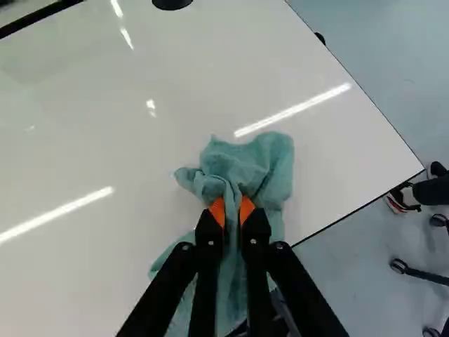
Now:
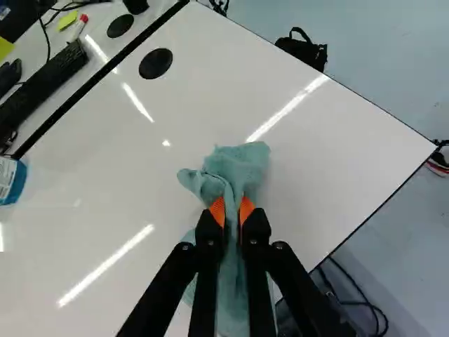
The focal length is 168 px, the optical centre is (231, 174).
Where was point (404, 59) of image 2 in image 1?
[398, 102]
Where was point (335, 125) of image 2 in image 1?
[342, 120]
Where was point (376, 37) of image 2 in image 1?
[382, 74]
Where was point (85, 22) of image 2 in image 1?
out of view
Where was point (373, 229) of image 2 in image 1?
[325, 243]
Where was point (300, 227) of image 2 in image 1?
[281, 207]
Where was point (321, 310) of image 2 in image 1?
on the gripper
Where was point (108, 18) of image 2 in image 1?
out of view
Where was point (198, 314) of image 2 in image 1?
on the gripper
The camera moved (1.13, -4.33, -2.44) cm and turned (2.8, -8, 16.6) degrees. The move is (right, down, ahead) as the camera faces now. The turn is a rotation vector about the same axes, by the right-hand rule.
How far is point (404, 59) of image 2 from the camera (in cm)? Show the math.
Same point in image 1: (398, 102)
Lens distortion: too large to triangulate
Depth ≈ 105.5 cm
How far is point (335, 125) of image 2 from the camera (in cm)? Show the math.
Same point in image 1: (342, 120)
Lens distortion: small
With the camera's turn undone = (342, 120) rotated by (-2.8, 8, -16.6) degrees = (355, 89)
Parallax in y = 89 − 125 = -36 px
Pixels from centre = 89 − 174 = -85 px
Depth = (focal length × move down − pixels from centre × move ahead) ÷ parallax = (168 × (-4.33) − (-85) × (-2.44)) ÷ (-36) = (-727.44 − 207.4) ÷ (-36) = -934.84 ÷ (-36) = 26.0 cm
